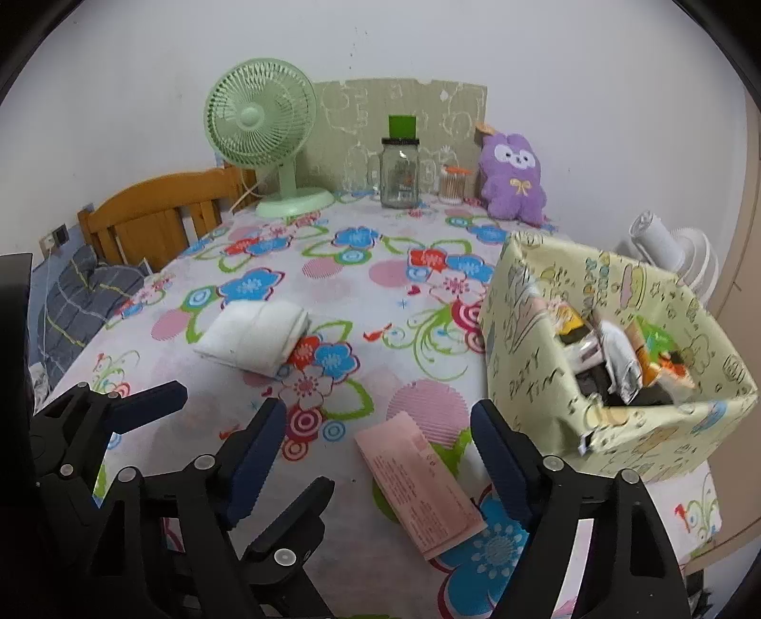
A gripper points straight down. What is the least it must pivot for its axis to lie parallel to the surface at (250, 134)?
Approx. 15°
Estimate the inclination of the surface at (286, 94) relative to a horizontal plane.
Approx. 89°
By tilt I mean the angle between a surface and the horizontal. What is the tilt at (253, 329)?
Approx. 5°
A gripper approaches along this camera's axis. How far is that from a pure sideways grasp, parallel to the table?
Approx. 37°
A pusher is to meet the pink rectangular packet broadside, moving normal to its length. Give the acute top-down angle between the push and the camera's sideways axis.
Approx. 26°
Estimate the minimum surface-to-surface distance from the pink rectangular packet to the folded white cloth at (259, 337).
Approx. 0.082 m
